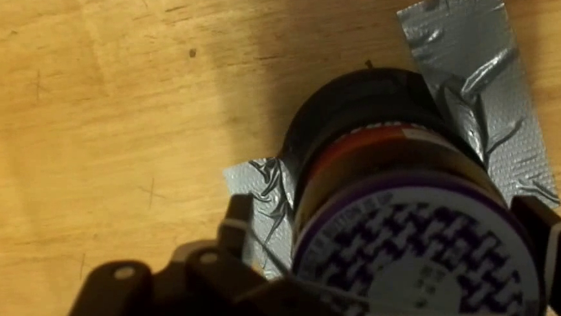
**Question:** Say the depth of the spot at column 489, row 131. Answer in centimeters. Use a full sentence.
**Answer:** The distance between the lens and the spot at column 489, row 131 is 24.1 cm.

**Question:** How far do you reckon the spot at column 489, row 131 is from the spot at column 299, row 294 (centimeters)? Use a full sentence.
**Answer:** The direct distance between the spot at column 489, row 131 and the spot at column 299, row 294 works out to 18.5 cm.

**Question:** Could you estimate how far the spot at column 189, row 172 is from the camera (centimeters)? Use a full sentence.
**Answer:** The range from the camera to the spot at column 189, row 172 is 27.2 cm.

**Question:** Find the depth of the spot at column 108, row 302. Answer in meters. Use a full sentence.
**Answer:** In camera coordinates, the spot at column 108, row 302 has a depth of 0.098 m.

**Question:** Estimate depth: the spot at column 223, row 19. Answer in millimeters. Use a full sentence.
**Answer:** The depth of the spot at column 223, row 19 is 244 mm.

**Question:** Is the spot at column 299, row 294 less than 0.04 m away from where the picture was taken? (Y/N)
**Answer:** N.

